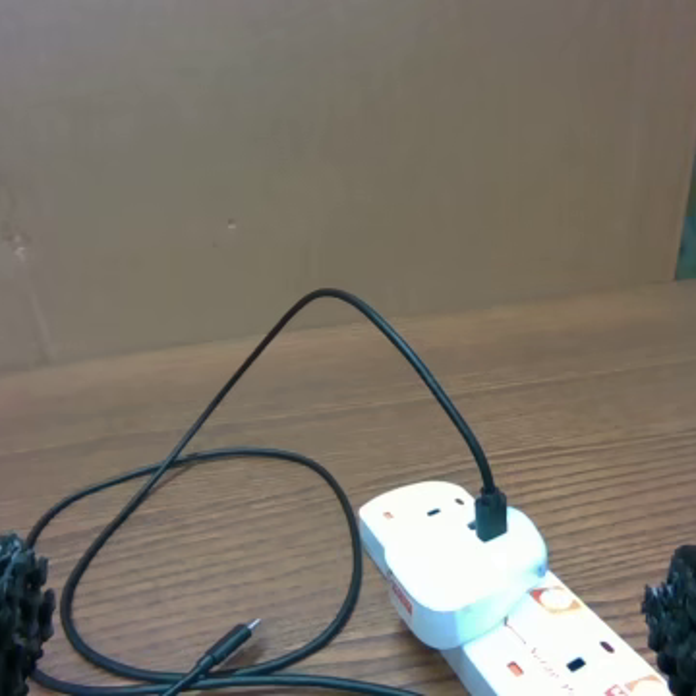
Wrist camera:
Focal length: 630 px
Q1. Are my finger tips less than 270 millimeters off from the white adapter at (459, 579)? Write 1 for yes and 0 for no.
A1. 1

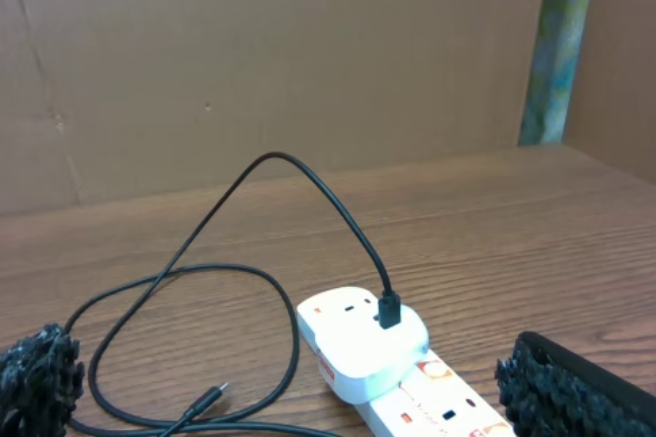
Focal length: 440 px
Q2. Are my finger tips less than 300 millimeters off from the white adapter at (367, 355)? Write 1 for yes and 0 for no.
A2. 1

